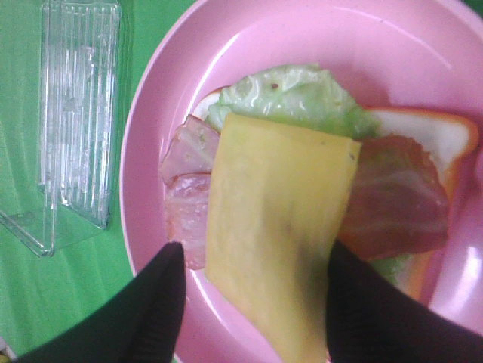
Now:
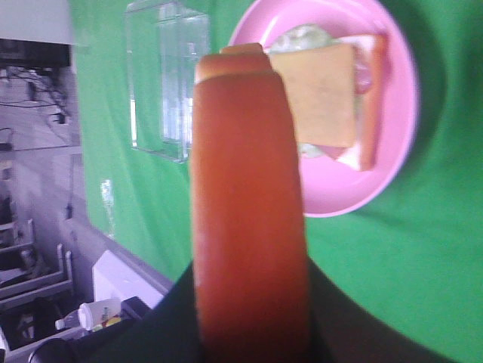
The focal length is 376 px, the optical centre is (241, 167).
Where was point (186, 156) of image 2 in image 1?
[55, 240]
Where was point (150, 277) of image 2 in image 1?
hidden
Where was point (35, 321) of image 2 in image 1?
out of view
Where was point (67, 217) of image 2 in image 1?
out of view
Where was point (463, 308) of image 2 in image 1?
out of view
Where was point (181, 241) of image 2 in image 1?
hidden
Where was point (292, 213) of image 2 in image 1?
moved
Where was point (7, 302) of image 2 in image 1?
out of view
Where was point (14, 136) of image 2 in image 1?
out of view
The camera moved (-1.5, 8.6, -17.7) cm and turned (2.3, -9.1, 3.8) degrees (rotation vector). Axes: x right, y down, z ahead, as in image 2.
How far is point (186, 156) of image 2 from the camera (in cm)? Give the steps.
Match in image 1: (55, 240)
Lens distortion: small
Without the rotation = (55, 240) rotated by (-2.3, 9.1, -3.8) degrees = (128, 261)
Disparity in y = 261 − 156 = 105 px
Pixels from centre = 261 − 167 = 94 px
Depth = (focal length × move down − pixels from centre × move ahead) ÷ disparity = (376 × 8.6 − 94 × (-17.7)) ÷ 105 = (3233.6 − (-1663.8)) ÷ 105 = 4897.4 ÷ 105 = 46.6 cm
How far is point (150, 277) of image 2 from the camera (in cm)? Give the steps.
Match in image 1: hidden, so can't triangulate
Depth ≈ 132.4 cm
